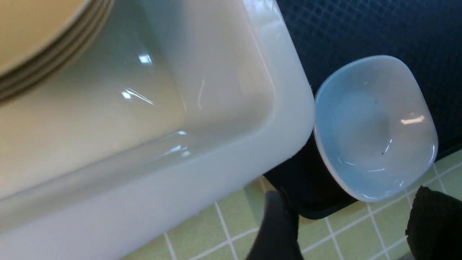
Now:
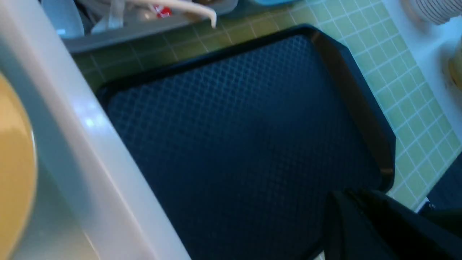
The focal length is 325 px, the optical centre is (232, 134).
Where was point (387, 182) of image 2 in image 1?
out of view
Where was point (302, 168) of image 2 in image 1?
[427, 55]
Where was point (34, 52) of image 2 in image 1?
out of view
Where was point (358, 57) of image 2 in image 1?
out of view
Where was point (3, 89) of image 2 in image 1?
out of view
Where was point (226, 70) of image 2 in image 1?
out of view
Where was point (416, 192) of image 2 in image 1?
out of view
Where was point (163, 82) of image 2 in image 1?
out of view
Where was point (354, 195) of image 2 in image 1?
on the gripper
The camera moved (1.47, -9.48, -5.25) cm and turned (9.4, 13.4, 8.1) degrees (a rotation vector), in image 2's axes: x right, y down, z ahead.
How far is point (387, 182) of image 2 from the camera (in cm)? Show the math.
Match in image 1: out of view, so can't triangulate
Depth ~ 52.8 cm
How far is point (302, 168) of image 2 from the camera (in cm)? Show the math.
Match in image 1: (427, 55)
Lens distortion: small
With the camera's turn undone = (427, 55) rotated by (-9.4, -13.4, -8.1) degrees = (324, 96)
Parallax in y = 96 - 168 = -72 px
Pixels from centre = 96 - 134 = -38 px
Depth = (focal length * move down - pixels from centre * move ahead) / parallax = (325 * (-9.48) - (-38) * (-5.25)) / (-72) = (-3081 - 199.5) / (-72) = -3280.5 / (-72) = 45.6 cm
